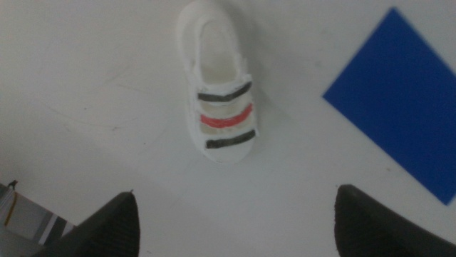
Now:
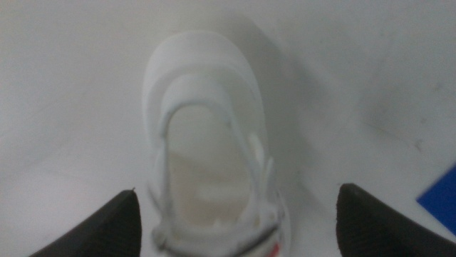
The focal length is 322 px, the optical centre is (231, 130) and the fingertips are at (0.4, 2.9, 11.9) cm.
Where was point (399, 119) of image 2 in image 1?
[306, 49]
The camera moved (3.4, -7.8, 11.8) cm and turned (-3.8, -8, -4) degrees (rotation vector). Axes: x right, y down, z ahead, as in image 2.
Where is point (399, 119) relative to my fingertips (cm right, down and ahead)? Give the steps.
In image 1: (306, 49)
Lens distortion: small
With the camera's turn undone = (306, 49) rotated by (3.8, 8, 4) degrees = (364, 29)
Parallax in y = 29 − 119 = -90 px
Pixels from centre = 29 − 130 = -101 px
Depth = (focal length × move down − pixels from centre × move ahead) ÷ parallax = (322 × (-7.8) − (-101) × 11.8) ÷ (-90) = (-2511.6 − (-1191.8)) ÷ (-90) = -1319.8 ÷ (-90) = 14.7 cm
Right of the camera = (x − centre x) × depth ÷ focal length = (399 − 231) × 14.7 ÷ 322 = 7.7 cm
Down from the camera = (y − centre y) × depth ÷ focal length = (119 − 130) × 14.7 ÷ 322 = -0.5 cm
Offset = (right, down, depth) − fingertips = (7.7, -0.5, 14.7) − (0.4, 2.9, 11.9) = (7.3, -3.4, 2.8) cm
If I closed now, would that point be between the fingertips? no
